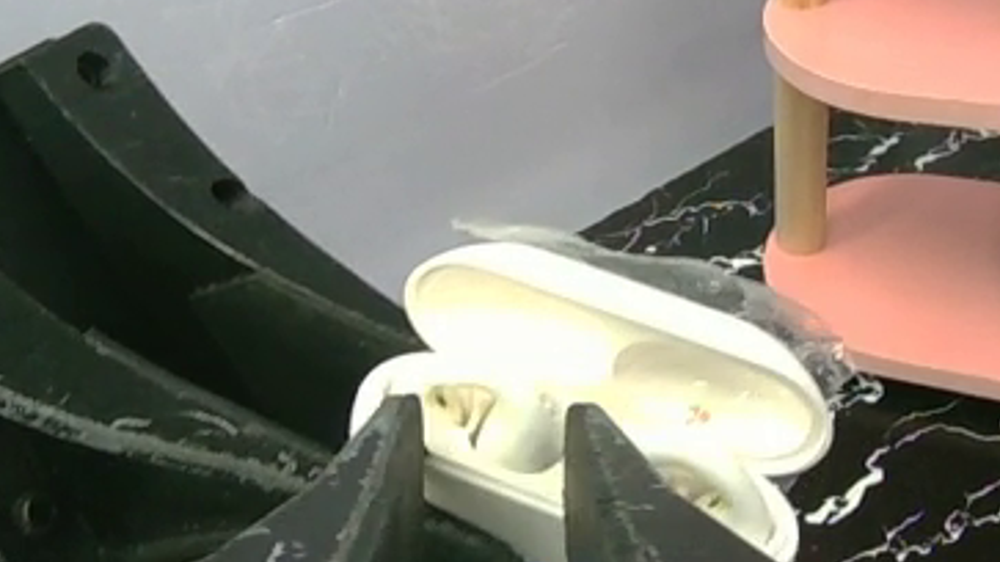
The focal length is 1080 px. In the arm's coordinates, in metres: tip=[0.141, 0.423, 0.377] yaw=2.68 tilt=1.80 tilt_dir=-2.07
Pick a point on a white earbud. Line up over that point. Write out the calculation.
White earbud: pixel (469, 420)
Going straight down, the gripper lands at: (490, 436)
Gap right in the picture: about -0.003 m
Gap up in the picture: about 0.004 m
Picture right, in the arm's axes = (cos(yaw), sin(yaw)) = (cos(2.68), sin(2.68)) = (-0.895, 0.445)
Picture up, in the arm's axes = (-sin(yaw), cos(yaw)) = (-0.445, -0.895)
Move = gap right * picture right + gap up * picture up = -0.003 * (-0.895, 0.445) + 0.004 * (-0.445, -0.895) = (0.001, -0.005) m
New position = tip + move = (0.141, 0.423) + (0.001, -0.005) = (0.142, 0.418) m
Distance to move = sqrt(0.001^2 + (-0.005)^2) = 0.005 m
Lined up before moving (within 0.02 m)? 0.005 < 0.02, so yes
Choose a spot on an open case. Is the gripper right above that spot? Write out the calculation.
Open case: pixel (634, 365)
Going straight down, the gripper lands at: (490, 436)
Gap right in the picture: about 0.021 m
Gap up in the picture: about 0.011 m
Picture right, in the arm's axes = (cos(yaw), sin(yaw)) = (cos(2.68), sin(2.68)) = (-0.895, 0.445)
Picture up, in the arm's axes = (-sin(yaw), cos(yaw)) = (-0.445, -0.895)
Move = gap right * picture right + gap up * picture up = 0.021 * (-0.895, 0.445) + 0.011 * (-0.445, -0.895) = (-0.024, 0.000) m
New position = tip + move = (0.141, 0.423) + (-0.024, 0.000) = (0.117, 0.423) m
Distance to move = sqrt((-0.024)^2 + 0.000^2) = 0.024 m
Lined up (within 0.02 m)? 0.024 >= 0.02, so no
